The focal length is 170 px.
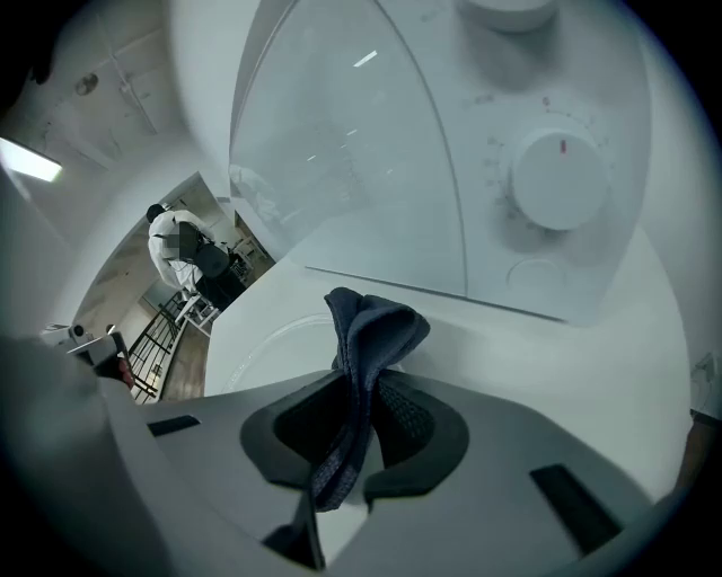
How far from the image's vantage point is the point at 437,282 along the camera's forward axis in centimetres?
13.8

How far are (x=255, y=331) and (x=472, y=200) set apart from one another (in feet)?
1.158

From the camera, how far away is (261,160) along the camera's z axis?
155mm

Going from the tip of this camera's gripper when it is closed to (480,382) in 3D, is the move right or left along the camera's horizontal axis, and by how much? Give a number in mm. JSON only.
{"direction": "right", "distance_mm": 89}

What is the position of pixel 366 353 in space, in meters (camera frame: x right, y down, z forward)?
(0.003, 0.039, 0.095)

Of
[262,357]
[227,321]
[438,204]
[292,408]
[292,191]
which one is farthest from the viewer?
[227,321]

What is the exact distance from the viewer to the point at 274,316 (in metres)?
0.289

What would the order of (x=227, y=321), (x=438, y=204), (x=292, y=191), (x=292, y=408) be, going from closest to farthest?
(x=292, y=408)
(x=438, y=204)
(x=292, y=191)
(x=227, y=321)

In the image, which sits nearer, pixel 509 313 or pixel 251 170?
pixel 509 313

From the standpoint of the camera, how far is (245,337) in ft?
0.936

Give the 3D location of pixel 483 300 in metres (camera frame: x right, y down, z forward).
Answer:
(0.094, 0.011, 0.115)

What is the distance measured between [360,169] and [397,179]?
2.8 centimetres

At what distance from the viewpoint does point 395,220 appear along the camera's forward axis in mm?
116

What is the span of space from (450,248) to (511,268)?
40 millimetres

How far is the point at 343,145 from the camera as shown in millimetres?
92

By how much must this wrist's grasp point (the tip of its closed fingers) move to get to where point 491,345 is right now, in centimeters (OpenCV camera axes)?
(10.6, -0.7, 0.2)

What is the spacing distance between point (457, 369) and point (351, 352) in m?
0.083

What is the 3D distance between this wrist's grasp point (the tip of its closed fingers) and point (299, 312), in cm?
17.9

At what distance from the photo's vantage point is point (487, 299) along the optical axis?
11.1cm

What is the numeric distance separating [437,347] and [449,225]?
0.311ft

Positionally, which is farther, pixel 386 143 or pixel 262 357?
pixel 262 357

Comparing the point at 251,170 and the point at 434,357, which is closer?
the point at 434,357

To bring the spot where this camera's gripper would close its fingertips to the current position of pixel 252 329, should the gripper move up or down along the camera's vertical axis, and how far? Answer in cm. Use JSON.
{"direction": "down", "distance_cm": 3.3}

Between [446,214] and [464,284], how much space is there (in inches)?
2.28

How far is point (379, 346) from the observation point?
95 mm

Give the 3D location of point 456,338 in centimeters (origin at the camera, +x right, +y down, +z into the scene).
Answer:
(7.8, 4.4, 12.6)

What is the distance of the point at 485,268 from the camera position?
3.74 inches
